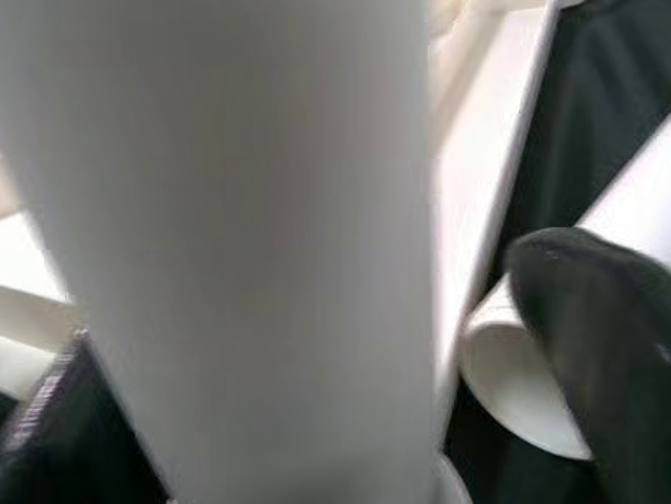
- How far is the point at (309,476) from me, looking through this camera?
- roughly 6.3 centimeters
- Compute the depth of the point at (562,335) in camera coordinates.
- roughly 8.1 centimeters
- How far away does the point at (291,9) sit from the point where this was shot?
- roughly 4.8 centimeters
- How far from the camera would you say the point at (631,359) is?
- roughly 6.8 centimeters
